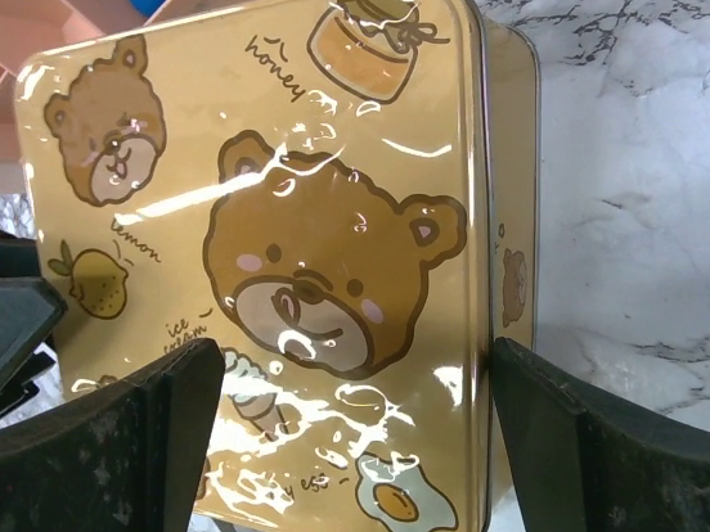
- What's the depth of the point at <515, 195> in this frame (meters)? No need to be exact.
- 0.16 m
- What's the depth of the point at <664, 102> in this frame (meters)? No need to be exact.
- 0.15 m
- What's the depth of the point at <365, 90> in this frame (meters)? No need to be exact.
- 0.14 m
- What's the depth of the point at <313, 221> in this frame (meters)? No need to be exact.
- 0.15 m
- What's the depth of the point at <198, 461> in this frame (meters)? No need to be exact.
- 0.13 m
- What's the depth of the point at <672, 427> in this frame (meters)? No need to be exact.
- 0.08 m
